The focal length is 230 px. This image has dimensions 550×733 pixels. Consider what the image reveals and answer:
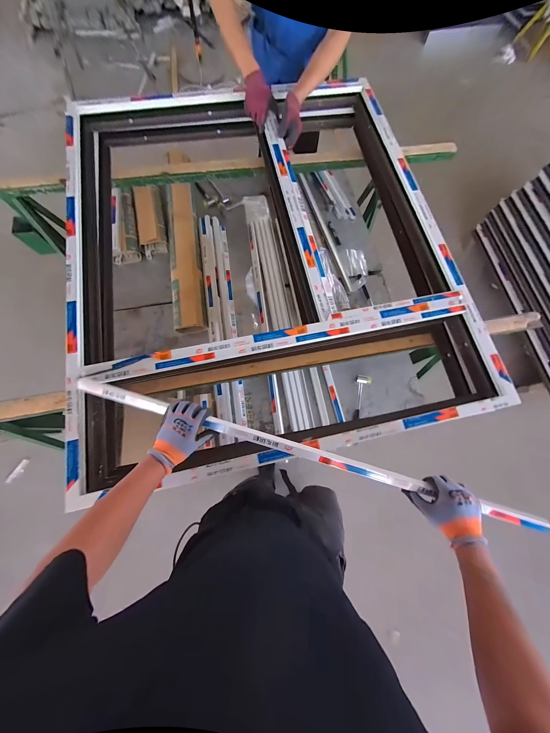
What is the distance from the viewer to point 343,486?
108.2 centimetres

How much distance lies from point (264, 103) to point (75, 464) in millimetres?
1308

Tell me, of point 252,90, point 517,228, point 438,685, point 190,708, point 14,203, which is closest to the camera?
point 190,708

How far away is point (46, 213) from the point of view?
1.113m

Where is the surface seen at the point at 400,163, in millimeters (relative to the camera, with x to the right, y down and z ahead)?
(458, -743, 848)

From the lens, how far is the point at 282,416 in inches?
35.78

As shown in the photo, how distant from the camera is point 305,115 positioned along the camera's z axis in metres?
1.002

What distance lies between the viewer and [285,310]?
102.0 centimetres

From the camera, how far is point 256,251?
1.097 m

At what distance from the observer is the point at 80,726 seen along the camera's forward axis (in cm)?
31.5

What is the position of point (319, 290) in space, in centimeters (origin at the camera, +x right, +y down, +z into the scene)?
(13.3, -22.6, 69.2)

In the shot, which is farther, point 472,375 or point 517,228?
point 517,228

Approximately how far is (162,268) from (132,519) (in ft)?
3.542

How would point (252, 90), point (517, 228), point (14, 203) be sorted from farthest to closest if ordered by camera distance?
point (517, 228)
point (14, 203)
point (252, 90)

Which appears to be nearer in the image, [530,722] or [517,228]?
[530,722]

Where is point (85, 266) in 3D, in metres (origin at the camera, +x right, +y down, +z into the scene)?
(-0.580, -0.307, 0.712)

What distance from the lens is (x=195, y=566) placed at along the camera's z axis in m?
0.475

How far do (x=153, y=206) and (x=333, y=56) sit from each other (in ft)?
2.936

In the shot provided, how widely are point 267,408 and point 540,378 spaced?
1.976 metres

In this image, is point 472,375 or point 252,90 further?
point 252,90

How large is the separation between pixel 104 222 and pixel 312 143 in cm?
128.6

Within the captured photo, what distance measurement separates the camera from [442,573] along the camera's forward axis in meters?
0.745

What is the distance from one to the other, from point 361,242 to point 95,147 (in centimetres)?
124.3
